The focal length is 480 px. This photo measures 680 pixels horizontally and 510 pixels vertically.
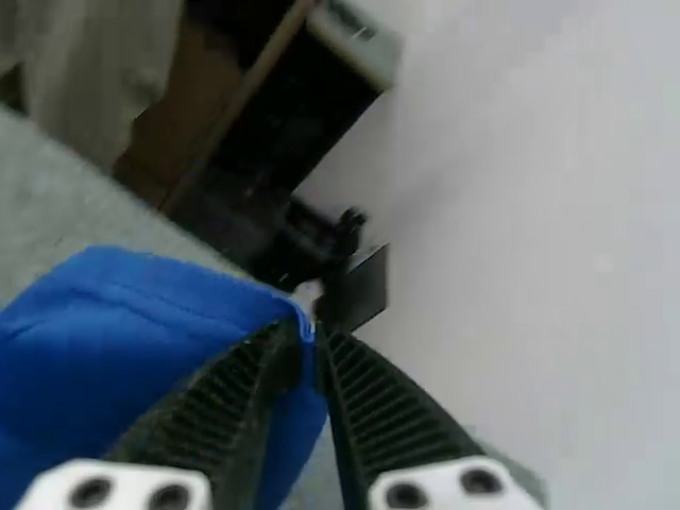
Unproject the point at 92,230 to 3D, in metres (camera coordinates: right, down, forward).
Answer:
(-0.207, -0.016, 0.417)

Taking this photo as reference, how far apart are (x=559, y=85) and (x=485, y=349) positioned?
46.2 cm

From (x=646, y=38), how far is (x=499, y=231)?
13.65 inches

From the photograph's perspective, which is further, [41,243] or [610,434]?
[610,434]

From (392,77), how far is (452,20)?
0.21 meters

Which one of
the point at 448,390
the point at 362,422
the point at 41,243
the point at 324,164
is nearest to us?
the point at 362,422

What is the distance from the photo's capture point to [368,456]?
8.3 centimetres

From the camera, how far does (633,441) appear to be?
0.52 metres

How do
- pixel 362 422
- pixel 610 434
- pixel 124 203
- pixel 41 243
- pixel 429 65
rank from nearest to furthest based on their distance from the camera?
pixel 362 422, pixel 41 243, pixel 124 203, pixel 610 434, pixel 429 65

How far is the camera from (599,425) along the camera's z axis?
55.5 cm

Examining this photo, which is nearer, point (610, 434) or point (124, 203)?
point (124, 203)

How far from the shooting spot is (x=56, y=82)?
64.3 centimetres

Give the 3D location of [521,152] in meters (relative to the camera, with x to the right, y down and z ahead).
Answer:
(0.326, -0.167, 0.841)

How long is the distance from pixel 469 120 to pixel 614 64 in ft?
1.00

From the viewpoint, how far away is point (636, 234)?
0.60 m

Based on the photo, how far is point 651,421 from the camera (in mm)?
510

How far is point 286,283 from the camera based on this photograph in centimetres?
128.4

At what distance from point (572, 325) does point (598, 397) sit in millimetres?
99

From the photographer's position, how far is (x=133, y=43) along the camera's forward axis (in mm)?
683

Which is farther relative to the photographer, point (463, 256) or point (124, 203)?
point (463, 256)

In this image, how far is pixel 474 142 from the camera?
960 millimetres

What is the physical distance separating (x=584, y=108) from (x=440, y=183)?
317 mm

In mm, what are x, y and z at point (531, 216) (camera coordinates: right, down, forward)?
(313, -51, 765)
